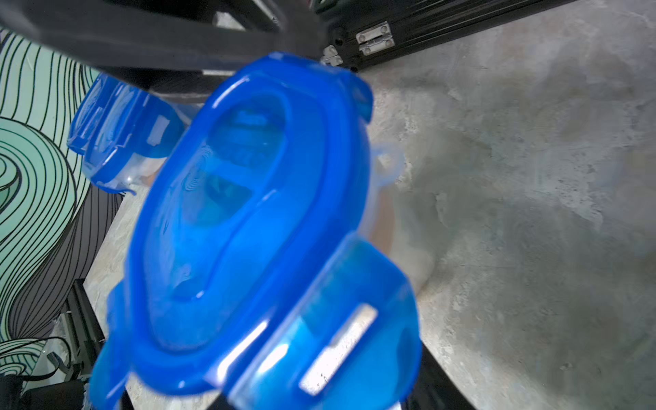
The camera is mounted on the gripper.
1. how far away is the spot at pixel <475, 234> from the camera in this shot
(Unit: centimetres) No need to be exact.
Close to 16 centimetres.
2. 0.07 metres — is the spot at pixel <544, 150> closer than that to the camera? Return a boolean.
False
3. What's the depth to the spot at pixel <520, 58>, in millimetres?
Depth: 180 millimetres.
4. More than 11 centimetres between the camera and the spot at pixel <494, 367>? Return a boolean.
True
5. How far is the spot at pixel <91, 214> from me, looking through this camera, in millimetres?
About 527 millimetres.
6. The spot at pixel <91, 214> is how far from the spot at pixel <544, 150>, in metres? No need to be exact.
It's about 0.79 metres.
